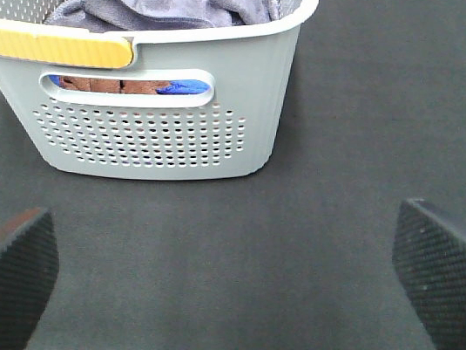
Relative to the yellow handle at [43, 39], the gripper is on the right.
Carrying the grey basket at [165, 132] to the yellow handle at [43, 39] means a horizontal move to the left in the frame.
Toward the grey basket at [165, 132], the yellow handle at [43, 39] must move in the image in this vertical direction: down.
